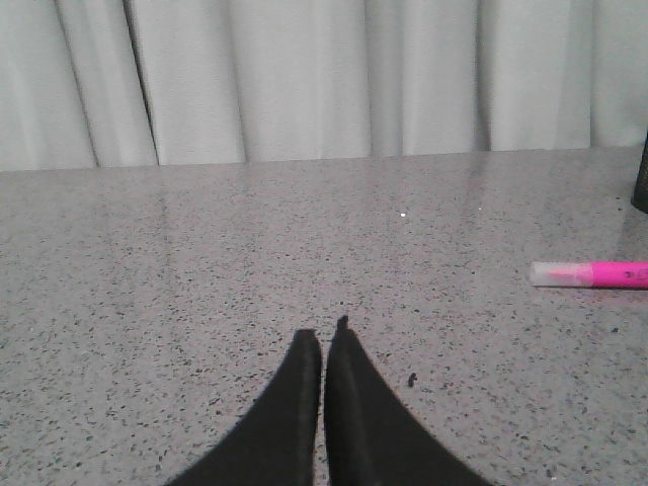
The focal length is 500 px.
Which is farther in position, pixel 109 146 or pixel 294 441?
pixel 109 146

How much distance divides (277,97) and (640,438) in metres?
0.517

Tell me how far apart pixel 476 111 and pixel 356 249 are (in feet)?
1.146

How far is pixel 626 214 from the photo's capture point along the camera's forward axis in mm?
435

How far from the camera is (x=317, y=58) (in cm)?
57.0

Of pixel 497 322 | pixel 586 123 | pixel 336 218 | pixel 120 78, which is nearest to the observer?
pixel 497 322

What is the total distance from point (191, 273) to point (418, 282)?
0.158 meters

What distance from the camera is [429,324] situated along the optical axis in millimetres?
288

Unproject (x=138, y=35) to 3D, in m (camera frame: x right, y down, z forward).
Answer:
(-0.209, -0.210, 0.565)

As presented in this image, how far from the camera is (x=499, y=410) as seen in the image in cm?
22.5

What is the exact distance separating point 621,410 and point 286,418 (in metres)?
0.207

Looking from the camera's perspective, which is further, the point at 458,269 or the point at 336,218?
the point at 336,218

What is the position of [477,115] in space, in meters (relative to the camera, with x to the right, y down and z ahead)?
(0.197, -0.138, 0.645)

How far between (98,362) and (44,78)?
435 millimetres

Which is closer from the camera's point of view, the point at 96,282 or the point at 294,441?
the point at 294,441

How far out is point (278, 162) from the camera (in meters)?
0.619

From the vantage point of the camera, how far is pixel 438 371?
0.251 m

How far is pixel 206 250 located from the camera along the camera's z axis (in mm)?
388

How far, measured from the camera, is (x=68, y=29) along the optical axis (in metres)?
0.564

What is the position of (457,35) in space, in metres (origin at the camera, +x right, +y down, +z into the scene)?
(0.157, -0.221, 0.595)

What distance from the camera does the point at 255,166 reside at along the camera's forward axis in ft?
1.990

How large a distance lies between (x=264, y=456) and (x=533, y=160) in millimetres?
602

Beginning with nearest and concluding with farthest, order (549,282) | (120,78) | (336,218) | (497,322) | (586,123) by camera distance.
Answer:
(497,322) < (549,282) < (336,218) < (120,78) < (586,123)
